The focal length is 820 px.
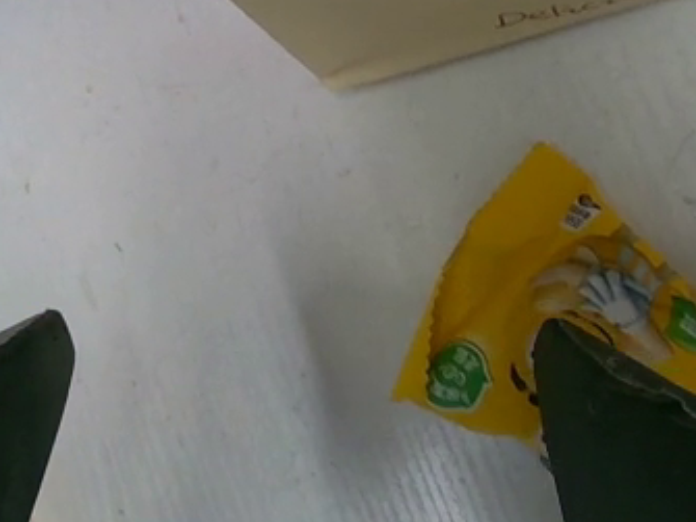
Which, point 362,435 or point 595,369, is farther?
point 362,435

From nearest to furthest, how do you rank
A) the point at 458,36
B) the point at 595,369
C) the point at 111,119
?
the point at 595,369 → the point at 458,36 → the point at 111,119

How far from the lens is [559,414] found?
0.14 metres

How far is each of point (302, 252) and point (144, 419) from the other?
0.209 feet

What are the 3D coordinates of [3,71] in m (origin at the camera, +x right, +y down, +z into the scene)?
(-0.103, -0.057, 0.240)

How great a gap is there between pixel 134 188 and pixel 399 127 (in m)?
0.08

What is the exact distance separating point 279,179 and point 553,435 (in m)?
0.10

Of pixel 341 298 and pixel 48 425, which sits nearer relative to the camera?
pixel 48 425

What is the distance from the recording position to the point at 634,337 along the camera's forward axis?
0.512 feet

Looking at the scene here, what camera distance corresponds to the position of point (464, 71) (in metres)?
0.19

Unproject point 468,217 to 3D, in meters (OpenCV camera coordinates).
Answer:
(0.028, -0.010, 0.188)

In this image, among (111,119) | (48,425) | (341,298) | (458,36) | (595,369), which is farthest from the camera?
(111,119)

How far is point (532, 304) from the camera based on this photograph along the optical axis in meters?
0.17

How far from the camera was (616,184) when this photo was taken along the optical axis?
176 mm

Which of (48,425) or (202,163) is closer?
(48,425)

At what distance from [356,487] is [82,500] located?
82 mm

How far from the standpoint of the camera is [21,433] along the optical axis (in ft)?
0.42

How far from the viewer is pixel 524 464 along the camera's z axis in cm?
18.2

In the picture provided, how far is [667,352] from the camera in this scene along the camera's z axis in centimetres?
15.4

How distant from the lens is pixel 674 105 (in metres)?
0.17

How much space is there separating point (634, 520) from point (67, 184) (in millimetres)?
180

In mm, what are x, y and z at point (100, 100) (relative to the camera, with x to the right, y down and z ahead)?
(-69, -45, 227)

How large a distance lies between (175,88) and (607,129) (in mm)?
112
